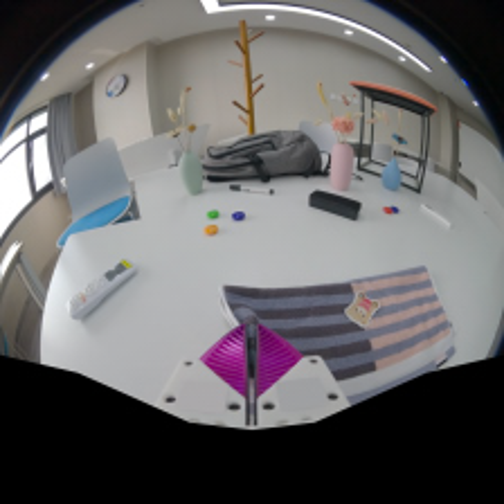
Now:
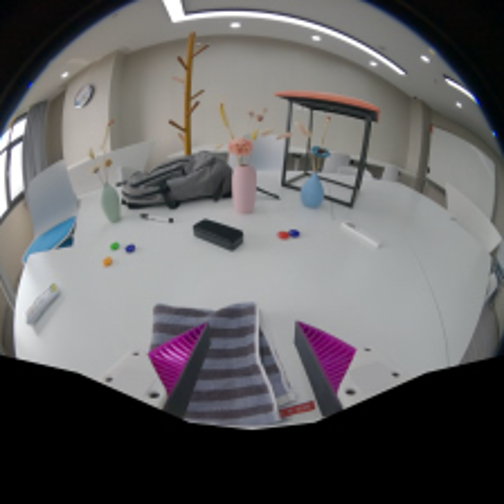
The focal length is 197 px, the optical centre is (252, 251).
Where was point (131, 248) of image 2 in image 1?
[239, 216]
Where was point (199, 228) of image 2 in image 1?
[315, 197]
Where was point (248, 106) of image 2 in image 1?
[290, 97]
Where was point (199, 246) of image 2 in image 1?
[318, 216]
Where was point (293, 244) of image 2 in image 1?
[398, 218]
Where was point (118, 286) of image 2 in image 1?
[241, 255]
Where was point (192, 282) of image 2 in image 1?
[334, 247]
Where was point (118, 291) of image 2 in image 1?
[244, 259]
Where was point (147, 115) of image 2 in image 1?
[189, 103]
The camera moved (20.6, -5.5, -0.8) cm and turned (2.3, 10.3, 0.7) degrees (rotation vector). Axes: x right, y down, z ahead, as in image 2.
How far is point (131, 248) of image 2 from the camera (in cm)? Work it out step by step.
Same point in image 1: (239, 216)
Lens distortion: too large to triangulate
Depth ≈ 44.1 cm
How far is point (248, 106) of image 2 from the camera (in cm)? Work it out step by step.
Same point in image 1: (290, 97)
Lens distortion: too large to triangulate
Depth ≈ 211.4 cm
